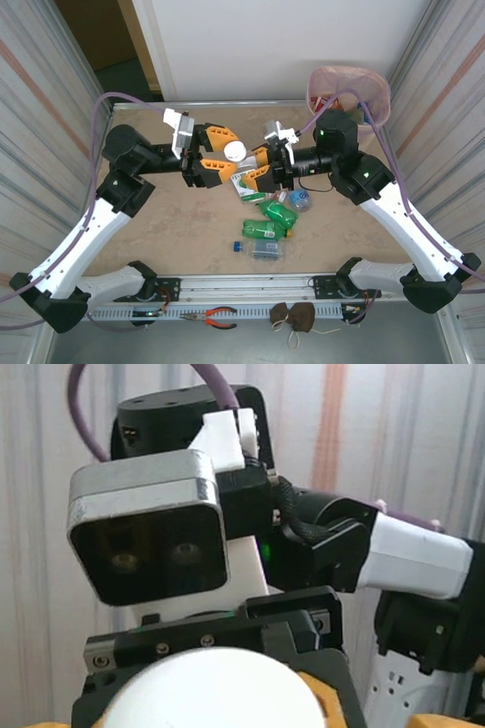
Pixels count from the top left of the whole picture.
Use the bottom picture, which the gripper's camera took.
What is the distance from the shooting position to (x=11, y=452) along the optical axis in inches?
27.01

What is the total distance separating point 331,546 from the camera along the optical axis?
0.276 meters

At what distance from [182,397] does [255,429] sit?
0.037 meters

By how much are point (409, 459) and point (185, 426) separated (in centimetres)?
58.0

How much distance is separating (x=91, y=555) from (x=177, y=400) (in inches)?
4.29

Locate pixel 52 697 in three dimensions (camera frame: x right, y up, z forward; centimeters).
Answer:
(-30.7, -24.6, 78.7)

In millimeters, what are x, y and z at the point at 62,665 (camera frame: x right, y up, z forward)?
(-285, -189, 774)

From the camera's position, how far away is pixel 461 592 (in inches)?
17.45

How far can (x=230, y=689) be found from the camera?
0.283 feet

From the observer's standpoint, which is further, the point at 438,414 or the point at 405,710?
the point at 438,414

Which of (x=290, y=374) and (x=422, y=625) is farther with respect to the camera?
(x=290, y=374)

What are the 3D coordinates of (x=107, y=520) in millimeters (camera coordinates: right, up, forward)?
(-37, 7, 137)

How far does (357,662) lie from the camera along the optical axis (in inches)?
31.62

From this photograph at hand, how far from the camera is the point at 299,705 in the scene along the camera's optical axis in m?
0.082

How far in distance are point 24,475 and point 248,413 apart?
1.839 ft

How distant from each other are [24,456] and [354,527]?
55.5 centimetres

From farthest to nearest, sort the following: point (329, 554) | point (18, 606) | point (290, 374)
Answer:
1. point (18, 606)
2. point (290, 374)
3. point (329, 554)

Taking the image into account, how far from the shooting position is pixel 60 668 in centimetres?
77.4

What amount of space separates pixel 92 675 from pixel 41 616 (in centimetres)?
63.4

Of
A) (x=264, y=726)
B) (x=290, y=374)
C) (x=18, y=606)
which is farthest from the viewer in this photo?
(x=18, y=606)

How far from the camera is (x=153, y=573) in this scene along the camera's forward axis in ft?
0.515

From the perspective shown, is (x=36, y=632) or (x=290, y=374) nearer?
(x=290, y=374)

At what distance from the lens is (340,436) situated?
2.327 ft
